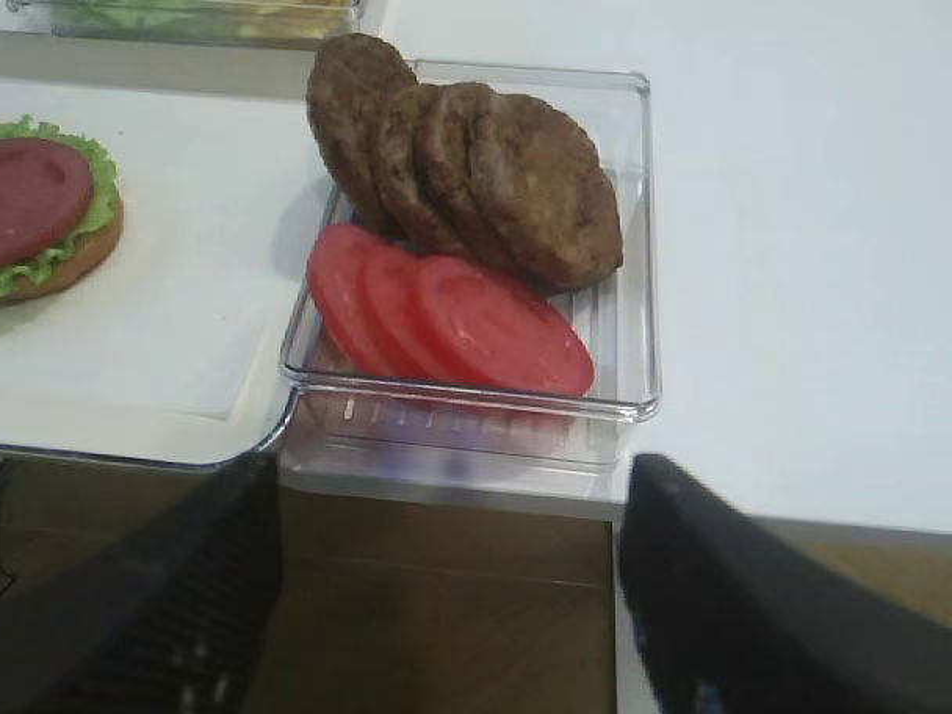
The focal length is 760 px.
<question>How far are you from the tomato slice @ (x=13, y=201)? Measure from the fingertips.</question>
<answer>About 30.1 cm straight-line.</answer>
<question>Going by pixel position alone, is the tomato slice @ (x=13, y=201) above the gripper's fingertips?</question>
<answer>Yes.</answer>
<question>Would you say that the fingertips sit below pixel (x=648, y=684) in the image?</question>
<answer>No.</answer>
